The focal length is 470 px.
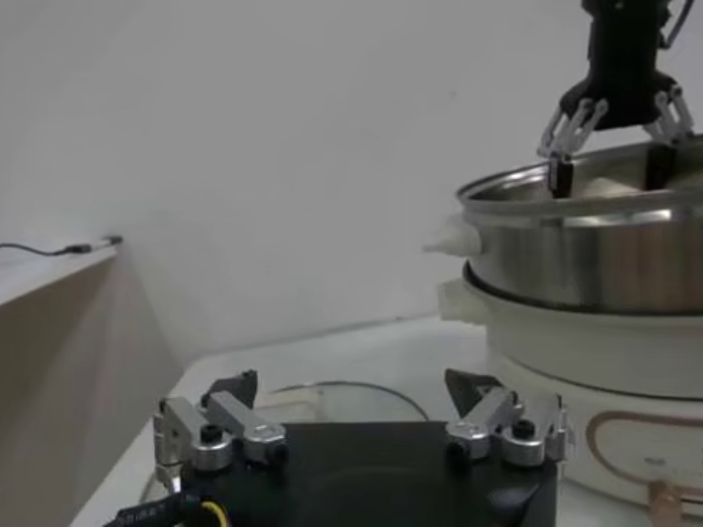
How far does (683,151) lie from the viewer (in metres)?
0.46

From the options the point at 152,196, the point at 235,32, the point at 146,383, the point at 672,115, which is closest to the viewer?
the point at 672,115

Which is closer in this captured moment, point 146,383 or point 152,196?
point 152,196

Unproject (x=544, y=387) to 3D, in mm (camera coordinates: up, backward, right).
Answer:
(-89, -342, 138)

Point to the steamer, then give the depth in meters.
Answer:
[639, 271], 0.273 meters

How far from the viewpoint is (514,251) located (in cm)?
33.0

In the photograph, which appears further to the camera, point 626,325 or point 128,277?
point 128,277

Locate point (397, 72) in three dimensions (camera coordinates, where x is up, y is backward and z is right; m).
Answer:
(0.268, -0.667, 0.063)

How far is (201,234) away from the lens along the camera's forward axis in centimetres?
73.1

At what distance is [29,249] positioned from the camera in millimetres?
732

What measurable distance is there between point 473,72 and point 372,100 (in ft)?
0.47

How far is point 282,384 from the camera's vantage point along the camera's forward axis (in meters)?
0.62

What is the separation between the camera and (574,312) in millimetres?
299

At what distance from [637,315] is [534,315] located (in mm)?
62

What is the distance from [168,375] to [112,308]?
14.8cm

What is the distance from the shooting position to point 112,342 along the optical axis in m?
0.78

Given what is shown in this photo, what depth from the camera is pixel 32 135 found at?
2.282ft

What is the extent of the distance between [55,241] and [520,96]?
74.8cm
